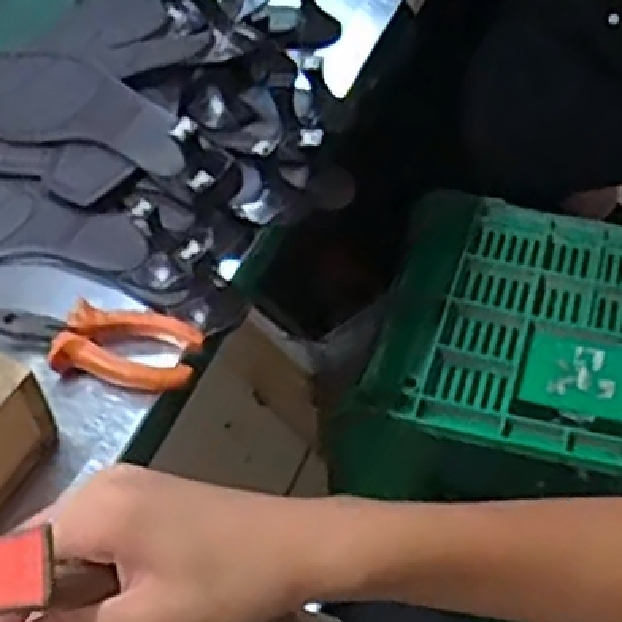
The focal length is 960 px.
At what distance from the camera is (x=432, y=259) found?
3.102ft

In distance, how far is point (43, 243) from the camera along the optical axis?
26.15 inches

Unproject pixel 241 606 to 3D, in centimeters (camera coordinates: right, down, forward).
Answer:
(-2.6, 11.2, 36.0)

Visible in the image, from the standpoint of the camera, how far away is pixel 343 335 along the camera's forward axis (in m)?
1.26

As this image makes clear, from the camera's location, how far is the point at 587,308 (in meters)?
0.90

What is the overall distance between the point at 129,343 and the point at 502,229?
0.49m

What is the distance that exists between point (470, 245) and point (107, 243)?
422mm

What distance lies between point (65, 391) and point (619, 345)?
0.52m

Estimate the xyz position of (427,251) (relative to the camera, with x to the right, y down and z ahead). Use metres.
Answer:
(0.116, -0.058, 0.953)

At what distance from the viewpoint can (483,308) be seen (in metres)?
0.90

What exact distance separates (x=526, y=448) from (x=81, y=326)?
0.39 metres

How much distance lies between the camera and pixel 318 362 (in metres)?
1.29

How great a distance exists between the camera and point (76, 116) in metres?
0.71

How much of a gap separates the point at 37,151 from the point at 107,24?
0.466ft

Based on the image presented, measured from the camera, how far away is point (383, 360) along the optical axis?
87.4cm

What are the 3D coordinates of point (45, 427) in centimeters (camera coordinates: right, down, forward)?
(-14.6, 6.5, 54.0)

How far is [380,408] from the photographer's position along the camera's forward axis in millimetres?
860
